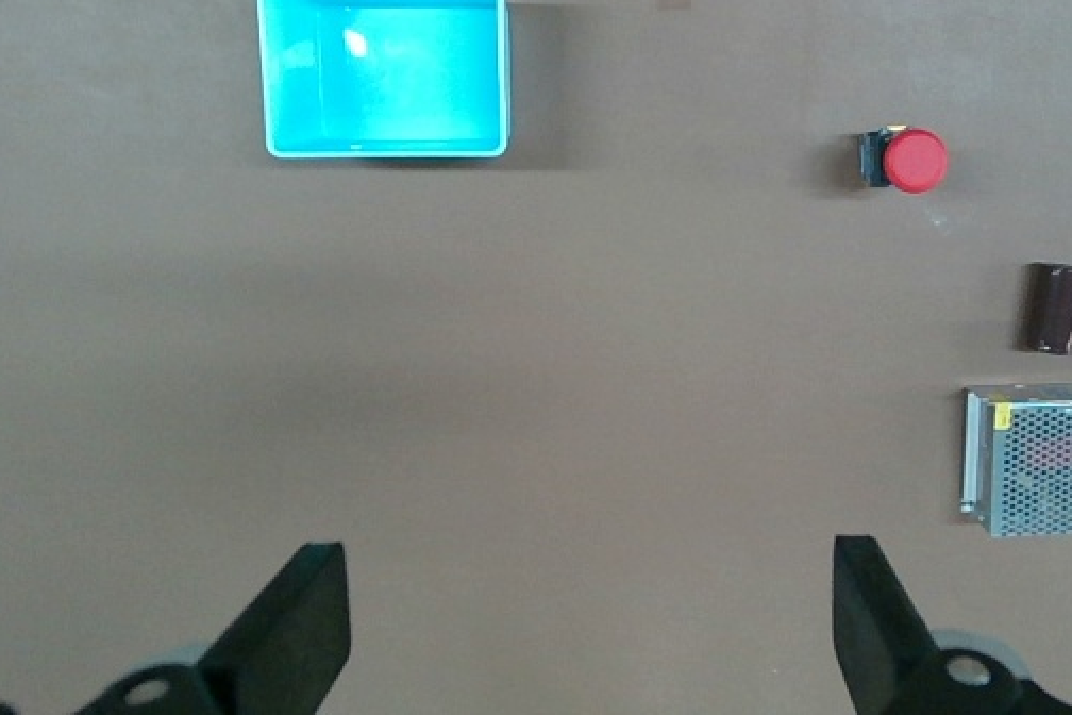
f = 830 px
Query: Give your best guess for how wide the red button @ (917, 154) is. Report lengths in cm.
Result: 3.7 cm
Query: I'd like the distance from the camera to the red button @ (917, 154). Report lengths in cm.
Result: 49.5 cm
